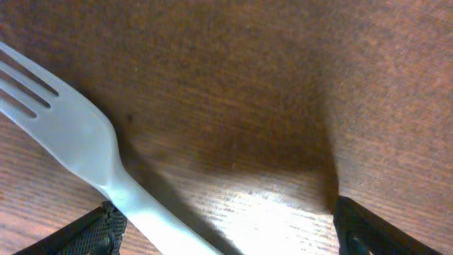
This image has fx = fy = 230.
- the white fork axial distance ahead of gripper: 0.6 cm
- the white fork lateral position vs fingertips: Left 5.7 cm
- tool-frame up/down offset to the white fork: Up 3.5 cm
